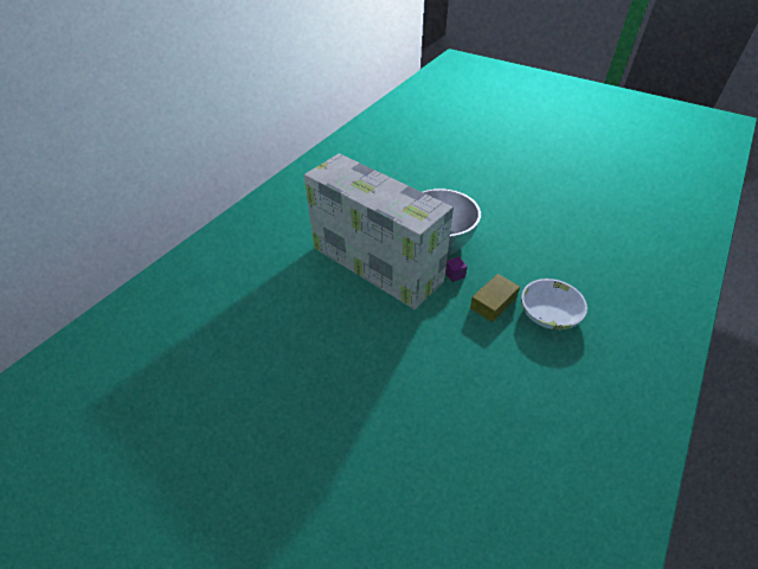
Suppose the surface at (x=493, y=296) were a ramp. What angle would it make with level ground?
0 degrees
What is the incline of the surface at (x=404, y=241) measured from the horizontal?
90 degrees
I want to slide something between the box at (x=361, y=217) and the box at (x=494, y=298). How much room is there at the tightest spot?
5.9 cm
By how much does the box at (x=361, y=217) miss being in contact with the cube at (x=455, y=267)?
1.1 cm
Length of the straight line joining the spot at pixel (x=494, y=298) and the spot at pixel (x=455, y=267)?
7.9 cm
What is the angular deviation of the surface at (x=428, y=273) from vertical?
0 degrees
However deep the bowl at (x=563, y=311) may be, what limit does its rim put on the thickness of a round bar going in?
8.2 cm
